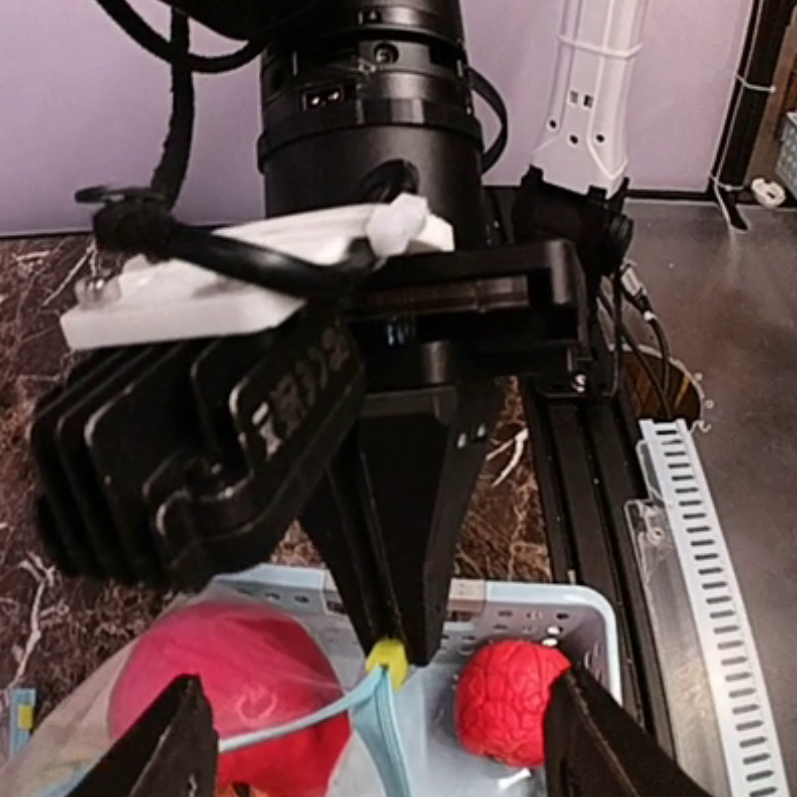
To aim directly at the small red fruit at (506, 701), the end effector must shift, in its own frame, down.
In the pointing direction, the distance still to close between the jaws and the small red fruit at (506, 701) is 14 cm.
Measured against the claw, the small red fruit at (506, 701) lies right.
